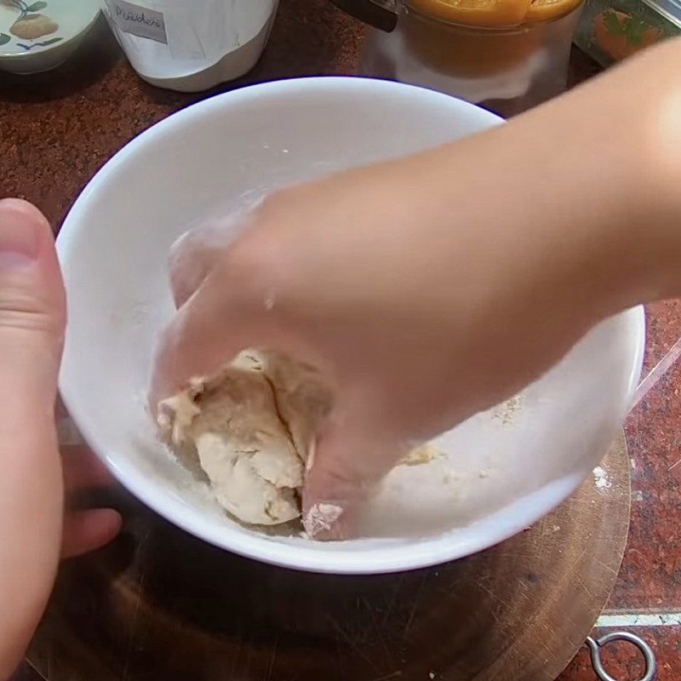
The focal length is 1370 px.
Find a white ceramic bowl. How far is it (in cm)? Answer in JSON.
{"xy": [232, 175], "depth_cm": 61.5}
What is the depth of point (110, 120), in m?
0.718
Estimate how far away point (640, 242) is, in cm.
44.9
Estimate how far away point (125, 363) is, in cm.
57.6
